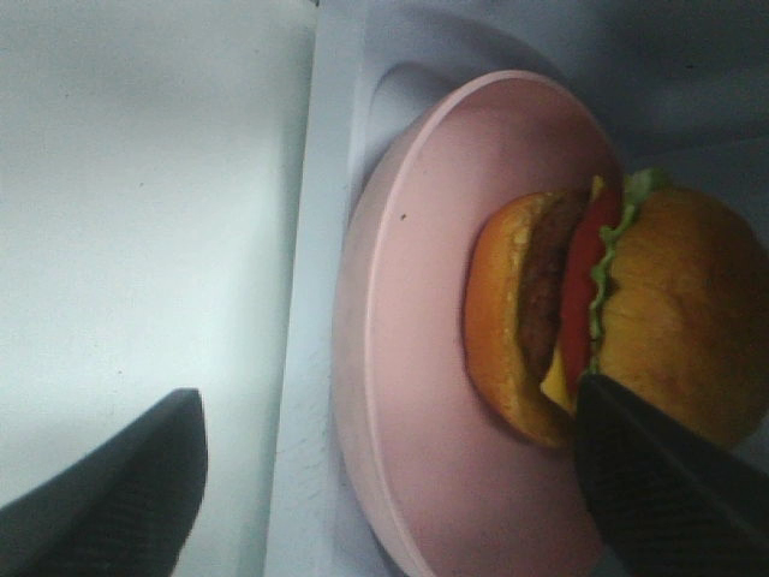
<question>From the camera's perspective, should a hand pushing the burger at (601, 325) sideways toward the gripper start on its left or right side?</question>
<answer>right</answer>
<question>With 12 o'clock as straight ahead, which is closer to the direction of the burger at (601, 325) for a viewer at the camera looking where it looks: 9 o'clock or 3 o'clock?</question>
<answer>3 o'clock</answer>
